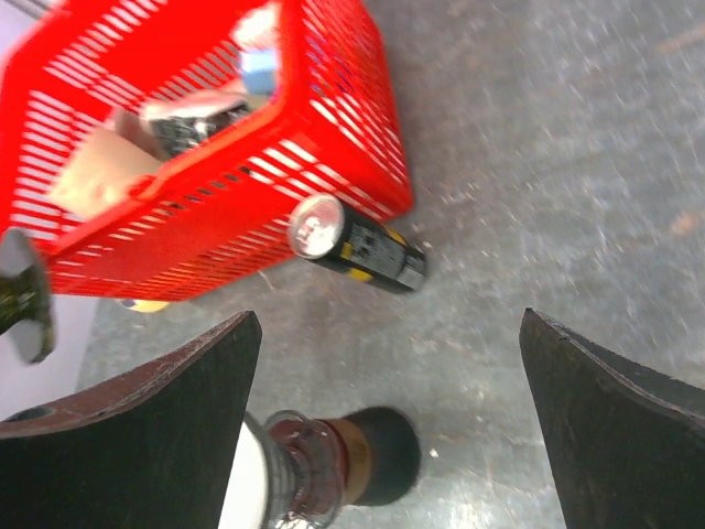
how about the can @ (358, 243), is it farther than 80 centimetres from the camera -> no
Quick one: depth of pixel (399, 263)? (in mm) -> Estimated at 436 millimetres.
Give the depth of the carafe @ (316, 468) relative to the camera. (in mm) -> Depth: 328 millimetres.
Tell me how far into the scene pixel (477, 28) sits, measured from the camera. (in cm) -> 52.4 centimetres from the camera.
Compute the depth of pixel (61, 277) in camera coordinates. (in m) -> Pixel (61, 277) sits about 0.515 metres away.
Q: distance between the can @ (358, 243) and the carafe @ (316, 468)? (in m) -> About 0.171 metres.
